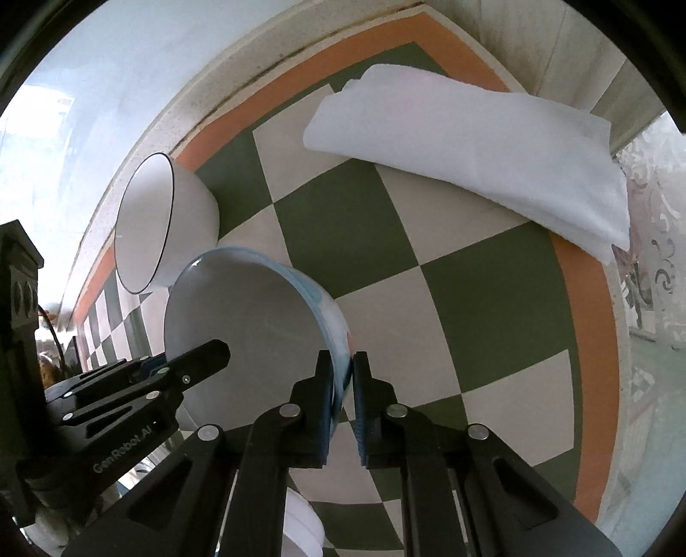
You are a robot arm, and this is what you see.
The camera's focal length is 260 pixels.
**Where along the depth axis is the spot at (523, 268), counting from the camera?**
5.2in.

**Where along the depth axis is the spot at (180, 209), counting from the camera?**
5.7in.

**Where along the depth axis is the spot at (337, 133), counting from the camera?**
5.9in.

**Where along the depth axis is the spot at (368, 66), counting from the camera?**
6.1in.

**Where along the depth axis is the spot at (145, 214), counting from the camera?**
7.2in.

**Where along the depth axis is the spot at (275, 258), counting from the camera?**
7.3in.

